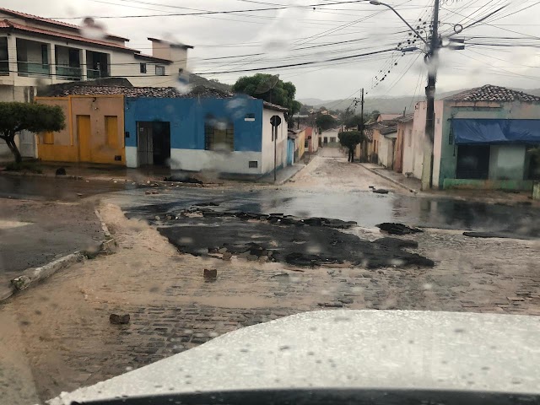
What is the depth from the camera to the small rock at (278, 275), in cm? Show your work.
Opposite edges: (271, 276), (288, 274)
Physical size parallel to the image plane ≈ 28.2 cm
Apparent size = √((288 - 271)² + (276 - 274)²) = 17 px
Focal length ≈ 510 px
Distance from the camera = focal length × physical size / apparent size = 510 × 28.2 / 17 = 846.0 cm
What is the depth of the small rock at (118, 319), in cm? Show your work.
Opposite edges: (108, 318), (130, 319)
Physical size parallel to the image plane ≈ 24.1 cm
Apparent size = √((130 - 108)² + (319 - 318)²) = 22 px
Distance from the camera = focal length × physical size / apparent size = 510 × 24.1 / 22 = 558.7 cm
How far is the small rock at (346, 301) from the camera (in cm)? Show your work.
Opposite edges: (337, 300), (353, 300)
Physical size parallel to the image plane ≈ 22.3 cm
Apparent size = 353 - 337 = 16 px
Distance from the camera = focal length × physical size / apparent size = 510 × 22.3 / 16 = 710.8 cm
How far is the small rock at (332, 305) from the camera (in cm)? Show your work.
Opposite edges: (317, 305), (343, 305)
Physical size parallel to the image plane ≈ 34.5 cm
Apparent size = 343 - 317 = 26 px
Distance from the camera = focal length × physical size / apparent size = 510 × 34.5 / 26 = 676.7 cm
